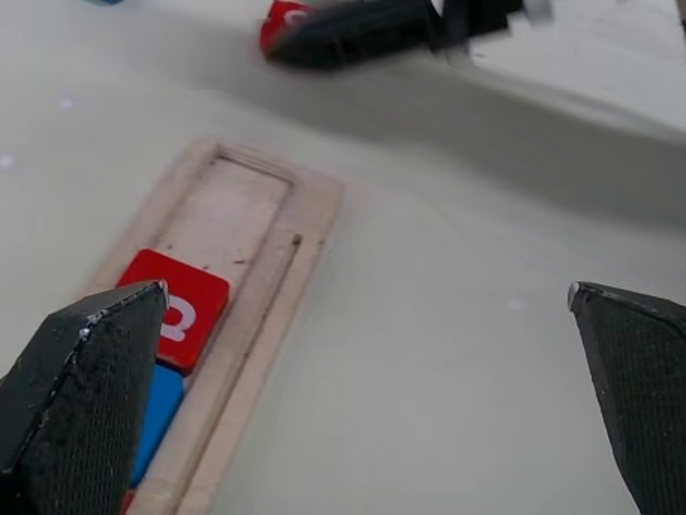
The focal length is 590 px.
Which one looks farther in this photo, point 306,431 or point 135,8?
point 135,8

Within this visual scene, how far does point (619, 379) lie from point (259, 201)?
149 millimetres

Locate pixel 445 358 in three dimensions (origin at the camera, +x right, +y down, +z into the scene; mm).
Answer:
(33, 33, 191)

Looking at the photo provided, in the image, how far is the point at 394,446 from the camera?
0.562 feet

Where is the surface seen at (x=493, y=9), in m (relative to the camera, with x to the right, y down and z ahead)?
(0.054, -0.090, 0.215)

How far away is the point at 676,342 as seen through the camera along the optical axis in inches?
2.89

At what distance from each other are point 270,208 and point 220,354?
60 millimetres

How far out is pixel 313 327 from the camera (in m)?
0.189

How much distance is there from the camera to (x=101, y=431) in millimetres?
73

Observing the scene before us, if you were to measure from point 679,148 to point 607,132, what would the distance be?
3.7 cm

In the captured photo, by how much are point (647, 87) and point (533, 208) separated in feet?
0.434

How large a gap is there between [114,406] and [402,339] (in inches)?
4.94

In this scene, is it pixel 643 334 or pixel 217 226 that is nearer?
pixel 643 334

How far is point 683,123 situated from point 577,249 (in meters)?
0.126

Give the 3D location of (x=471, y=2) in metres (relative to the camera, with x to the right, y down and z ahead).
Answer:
(0.046, -0.093, 0.215)

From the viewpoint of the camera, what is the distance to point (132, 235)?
0.193 meters

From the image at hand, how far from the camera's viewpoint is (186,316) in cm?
17.2

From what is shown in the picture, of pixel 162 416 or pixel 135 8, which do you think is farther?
pixel 135 8

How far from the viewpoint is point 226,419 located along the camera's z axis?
6.44 inches

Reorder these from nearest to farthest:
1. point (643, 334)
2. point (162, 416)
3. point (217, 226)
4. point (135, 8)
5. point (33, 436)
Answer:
1. point (33, 436)
2. point (643, 334)
3. point (162, 416)
4. point (217, 226)
5. point (135, 8)

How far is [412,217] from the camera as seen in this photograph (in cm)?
22.2

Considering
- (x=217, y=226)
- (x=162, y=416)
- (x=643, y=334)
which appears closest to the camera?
(x=643, y=334)

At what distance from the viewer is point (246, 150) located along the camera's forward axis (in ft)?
0.736
